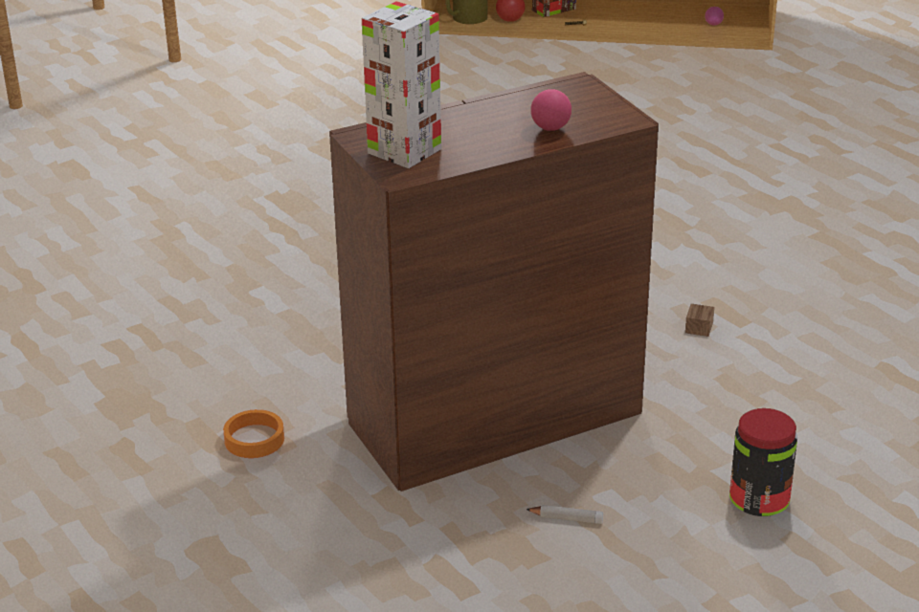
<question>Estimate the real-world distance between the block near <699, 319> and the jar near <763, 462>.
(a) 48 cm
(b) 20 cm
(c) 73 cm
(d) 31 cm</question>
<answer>a</answer>
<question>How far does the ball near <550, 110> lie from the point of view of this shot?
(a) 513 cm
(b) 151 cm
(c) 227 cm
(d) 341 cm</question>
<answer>c</answer>
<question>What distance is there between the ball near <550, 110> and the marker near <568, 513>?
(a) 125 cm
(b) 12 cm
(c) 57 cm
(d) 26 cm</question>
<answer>c</answer>
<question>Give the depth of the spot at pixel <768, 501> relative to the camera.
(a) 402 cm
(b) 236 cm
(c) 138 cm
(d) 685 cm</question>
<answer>b</answer>
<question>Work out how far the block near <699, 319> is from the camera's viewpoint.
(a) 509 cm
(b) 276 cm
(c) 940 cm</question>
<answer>b</answer>
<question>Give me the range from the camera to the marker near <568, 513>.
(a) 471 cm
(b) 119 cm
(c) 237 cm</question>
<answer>c</answer>
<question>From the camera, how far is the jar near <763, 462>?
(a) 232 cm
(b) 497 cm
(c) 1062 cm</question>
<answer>a</answer>
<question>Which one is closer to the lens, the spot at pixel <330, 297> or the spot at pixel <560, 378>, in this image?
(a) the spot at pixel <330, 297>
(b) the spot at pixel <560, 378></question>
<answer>b</answer>
